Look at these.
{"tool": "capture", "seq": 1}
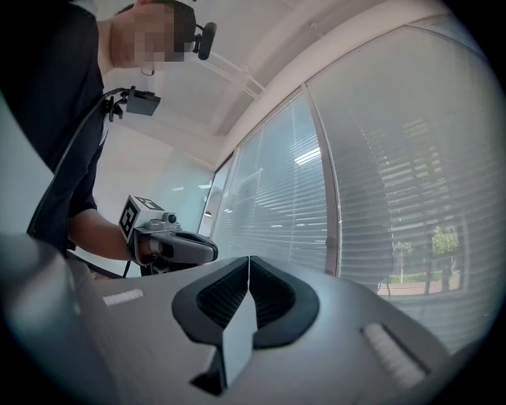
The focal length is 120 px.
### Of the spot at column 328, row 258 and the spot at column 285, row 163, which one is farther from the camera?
The spot at column 285, row 163

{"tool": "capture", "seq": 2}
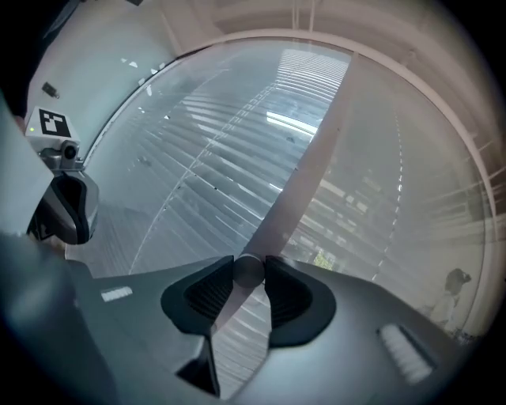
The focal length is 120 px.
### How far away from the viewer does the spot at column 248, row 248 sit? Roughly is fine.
Approx. 11 cm

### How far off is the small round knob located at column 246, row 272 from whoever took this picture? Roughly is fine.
Approx. 10 cm

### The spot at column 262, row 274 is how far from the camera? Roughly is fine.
Approx. 10 cm

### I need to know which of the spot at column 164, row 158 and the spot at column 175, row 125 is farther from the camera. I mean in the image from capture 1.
The spot at column 175, row 125

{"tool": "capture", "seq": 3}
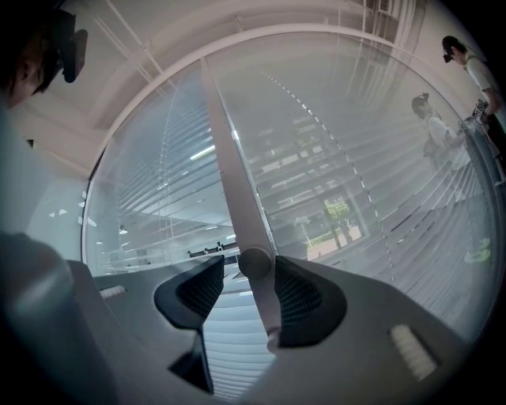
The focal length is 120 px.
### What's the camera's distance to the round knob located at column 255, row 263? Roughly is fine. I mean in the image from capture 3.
Approx. 10 cm

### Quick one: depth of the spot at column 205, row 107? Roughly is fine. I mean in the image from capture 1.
Approx. 192 cm

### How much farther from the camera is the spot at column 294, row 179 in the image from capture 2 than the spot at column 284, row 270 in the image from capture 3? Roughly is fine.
5 cm

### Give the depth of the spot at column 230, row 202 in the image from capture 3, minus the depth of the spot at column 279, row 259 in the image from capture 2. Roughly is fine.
3 cm

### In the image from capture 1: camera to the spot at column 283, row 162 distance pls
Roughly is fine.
Approx. 64 cm

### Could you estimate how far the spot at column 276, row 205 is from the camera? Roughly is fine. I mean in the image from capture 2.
Approx. 11 cm

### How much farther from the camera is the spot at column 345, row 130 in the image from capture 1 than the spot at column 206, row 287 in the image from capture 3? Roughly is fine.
30 cm

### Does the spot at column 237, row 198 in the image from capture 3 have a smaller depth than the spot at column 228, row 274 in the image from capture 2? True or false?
False

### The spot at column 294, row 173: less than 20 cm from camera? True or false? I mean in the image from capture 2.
True

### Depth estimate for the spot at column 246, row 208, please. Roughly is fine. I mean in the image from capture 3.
Approx. 11 cm

